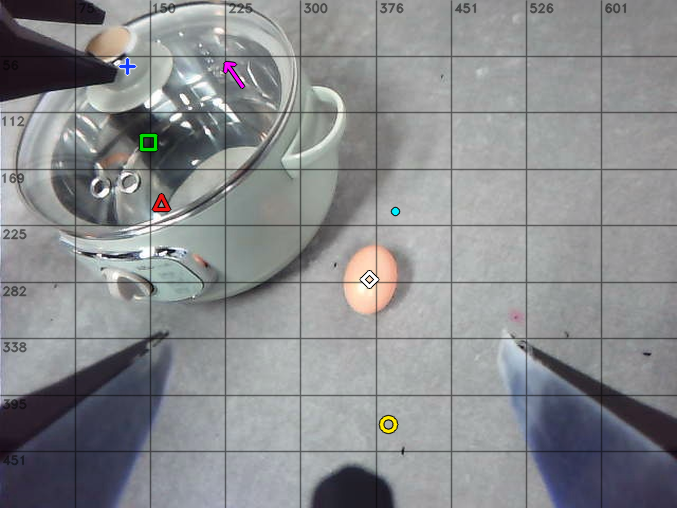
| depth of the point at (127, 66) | 33.2 centimeters. |
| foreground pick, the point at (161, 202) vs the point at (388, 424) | The point at (388, 424). |
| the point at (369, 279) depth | 37.5 centimeters. |
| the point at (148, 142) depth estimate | 45.7 centimeters. |
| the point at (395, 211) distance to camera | 43.8 centimeters. |
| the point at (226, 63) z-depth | 41.8 centimeters. |
